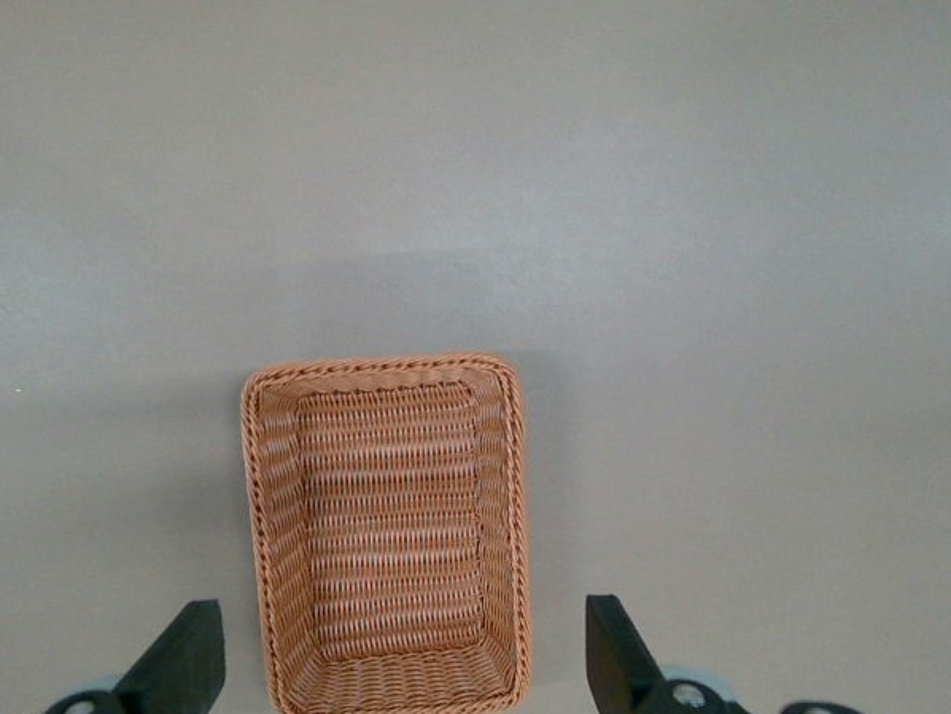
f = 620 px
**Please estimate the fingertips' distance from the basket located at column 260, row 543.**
Distance is 42.9 centimeters.

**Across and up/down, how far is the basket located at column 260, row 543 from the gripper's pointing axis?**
The gripper should go 15.3 centimeters left and 12.8 centimeters down.

